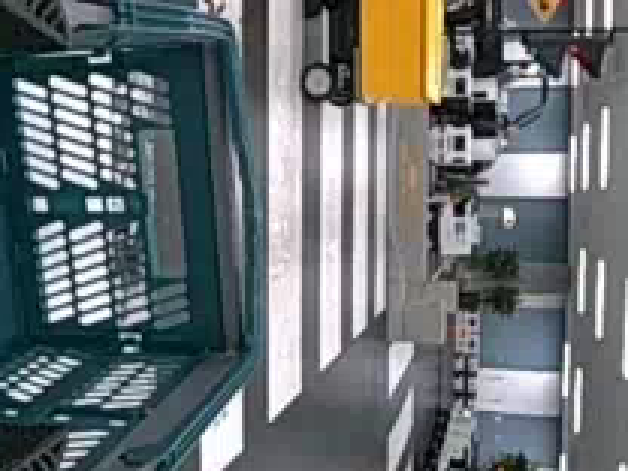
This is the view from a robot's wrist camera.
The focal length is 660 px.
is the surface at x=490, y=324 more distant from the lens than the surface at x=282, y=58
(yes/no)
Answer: Yes
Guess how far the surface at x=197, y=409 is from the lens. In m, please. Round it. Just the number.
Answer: 0.3
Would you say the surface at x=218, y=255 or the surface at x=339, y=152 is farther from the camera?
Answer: surface at x=339, y=152
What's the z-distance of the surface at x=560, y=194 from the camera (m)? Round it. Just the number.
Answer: 13.5
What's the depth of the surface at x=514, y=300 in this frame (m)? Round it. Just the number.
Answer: 13.2
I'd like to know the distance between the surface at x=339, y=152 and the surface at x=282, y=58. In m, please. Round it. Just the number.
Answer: 1.2
